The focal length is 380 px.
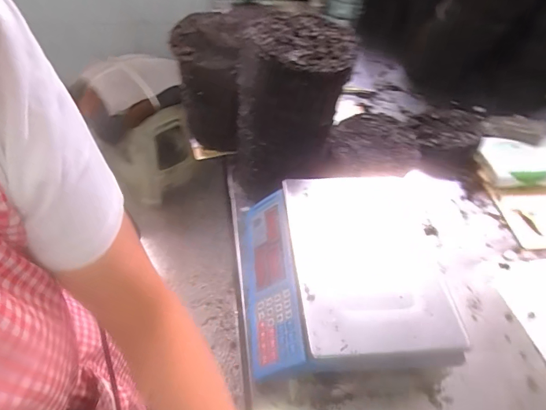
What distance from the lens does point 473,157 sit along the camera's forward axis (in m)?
0.983

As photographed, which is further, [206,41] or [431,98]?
[431,98]

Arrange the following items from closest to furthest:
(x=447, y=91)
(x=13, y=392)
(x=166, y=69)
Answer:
(x=13, y=392)
(x=447, y=91)
(x=166, y=69)

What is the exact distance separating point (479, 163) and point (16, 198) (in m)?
1.034

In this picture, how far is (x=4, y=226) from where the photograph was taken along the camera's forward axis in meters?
0.185

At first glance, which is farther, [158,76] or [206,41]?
[158,76]

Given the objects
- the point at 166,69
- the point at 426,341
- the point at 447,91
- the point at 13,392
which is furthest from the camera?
the point at 166,69

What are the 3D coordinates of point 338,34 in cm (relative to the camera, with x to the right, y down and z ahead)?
(11.7, -30.5, 68.8)

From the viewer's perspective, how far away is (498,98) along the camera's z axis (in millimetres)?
1176

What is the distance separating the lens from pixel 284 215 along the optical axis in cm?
69.6

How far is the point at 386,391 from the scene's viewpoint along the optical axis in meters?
0.651

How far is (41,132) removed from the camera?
0.181 m

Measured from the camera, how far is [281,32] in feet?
2.198

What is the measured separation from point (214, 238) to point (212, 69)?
904 millimetres

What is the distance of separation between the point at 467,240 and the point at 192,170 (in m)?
1.115

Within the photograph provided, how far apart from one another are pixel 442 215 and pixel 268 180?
0.433m

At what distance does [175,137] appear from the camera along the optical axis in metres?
1.819

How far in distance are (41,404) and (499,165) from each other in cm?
105.5

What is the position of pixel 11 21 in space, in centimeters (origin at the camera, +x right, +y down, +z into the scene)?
(-11.6, -8.1, 16.6)

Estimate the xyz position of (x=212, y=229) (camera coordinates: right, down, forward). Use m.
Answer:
(-0.269, 0.110, 1.668)

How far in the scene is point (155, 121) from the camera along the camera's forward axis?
4.739 ft

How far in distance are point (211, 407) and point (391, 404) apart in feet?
1.482

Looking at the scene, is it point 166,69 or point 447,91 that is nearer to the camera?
point 447,91
